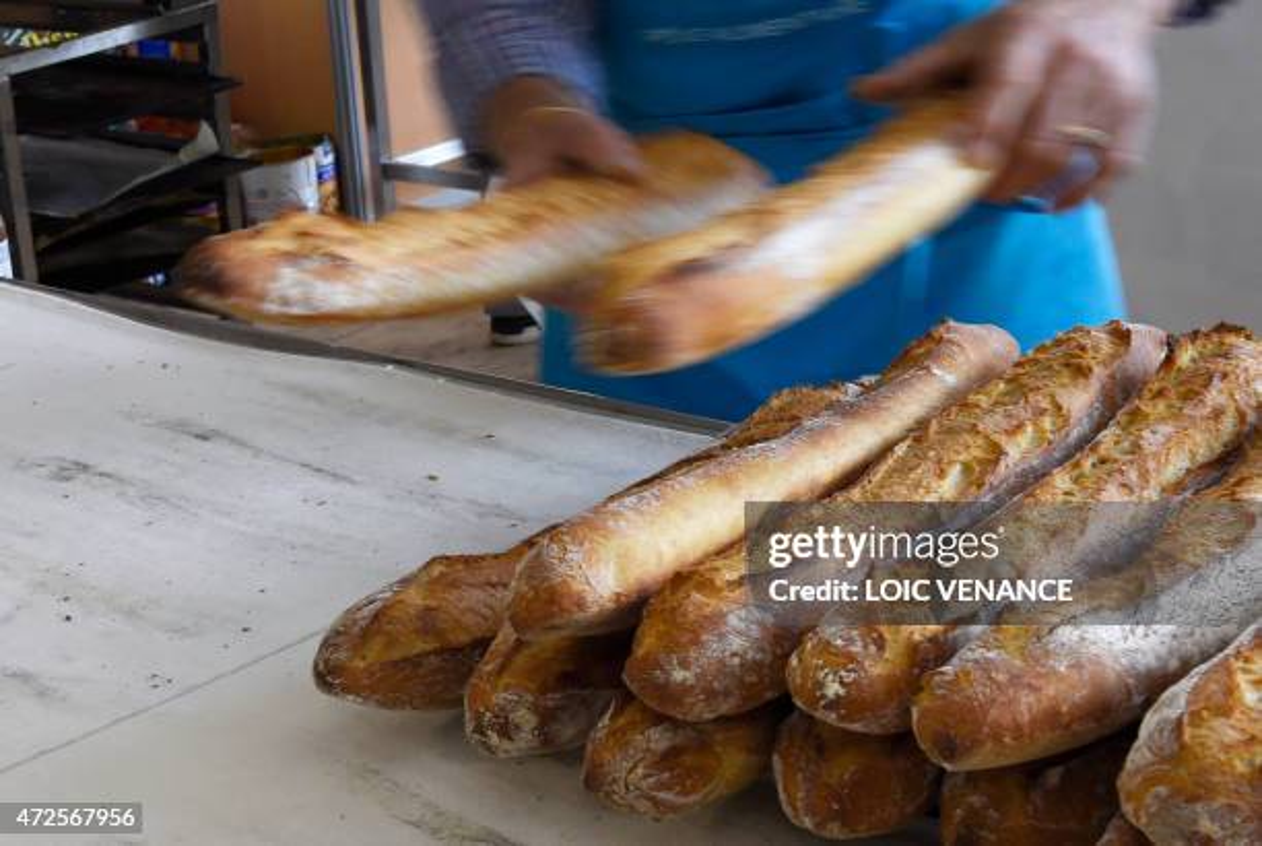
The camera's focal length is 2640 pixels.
Q1. What's the distance from my viewpoint to the golden crusted baguette located at 462,244?
A1. about 1.90 m

Q2. How far away from the viewer does the surface at 302,236 sit?
A2. about 1.87 m

Q3. Quick one: depth of the surface at 355,438?
A3. about 2.47 m

Q4. what is distance of the surface at 660,77 to the camera
A4. about 2.43 m

Q5. Give the depth of the surface at 990,465 relative to the camera.
A5. about 1.89 m

